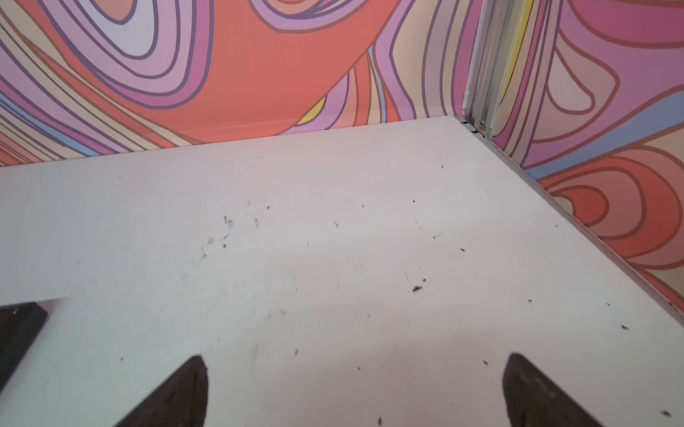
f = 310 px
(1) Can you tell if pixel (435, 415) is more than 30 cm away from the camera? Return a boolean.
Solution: False
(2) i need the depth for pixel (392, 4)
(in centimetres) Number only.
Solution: 37.4
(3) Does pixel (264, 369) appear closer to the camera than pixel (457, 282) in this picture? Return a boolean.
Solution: True
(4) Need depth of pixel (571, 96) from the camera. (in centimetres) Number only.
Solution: 31.9
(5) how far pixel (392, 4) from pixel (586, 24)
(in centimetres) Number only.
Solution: 20.8
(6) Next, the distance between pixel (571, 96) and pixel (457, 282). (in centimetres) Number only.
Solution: 24.7
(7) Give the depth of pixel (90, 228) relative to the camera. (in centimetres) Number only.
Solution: 29.5
